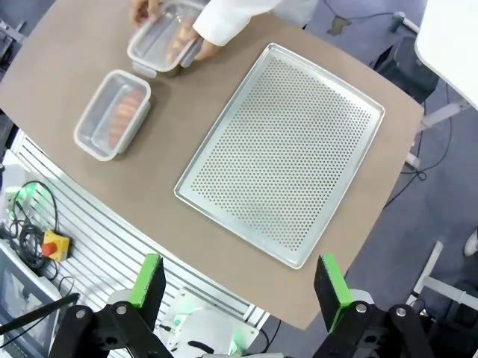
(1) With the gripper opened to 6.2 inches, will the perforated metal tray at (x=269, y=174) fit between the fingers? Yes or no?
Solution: no
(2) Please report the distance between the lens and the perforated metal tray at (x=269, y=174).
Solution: 21.7 inches
